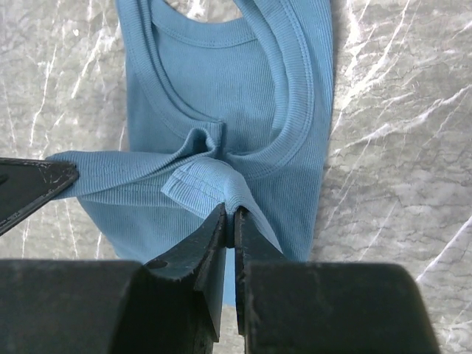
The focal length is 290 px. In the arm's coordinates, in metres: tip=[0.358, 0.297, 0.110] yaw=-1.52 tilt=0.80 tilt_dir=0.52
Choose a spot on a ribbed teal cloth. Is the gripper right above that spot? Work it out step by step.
Ribbed teal cloth: at (230, 99)
Where the gripper would land: (279, 183)
Error right in the picture ~ -0.045 m
Error up in the picture ~ 0.063 m
Picture right, in the arm's axes = (cos(yaw), sin(yaw)) = (cos(-1.52), sin(-1.52)) = (0.051, -0.999)
Picture up, in the arm's axes = (-sin(yaw), cos(yaw)) = (0.999, 0.051)
Move = error right * picture right + error up * picture up = -0.045 * (0.051, -0.999) + 0.063 * (0.999, 0.051) = (0.061, 0.048) m
New position = tip + move = (0.358, 0.297) + (0.061, 0.048) = (0.419, 0.345) m
Distance to move = sqrt(0.061**2 + 0.048**2) = 0.078 m
Lined up (within 0.02 m)? 0.078 >= 0.02, so no
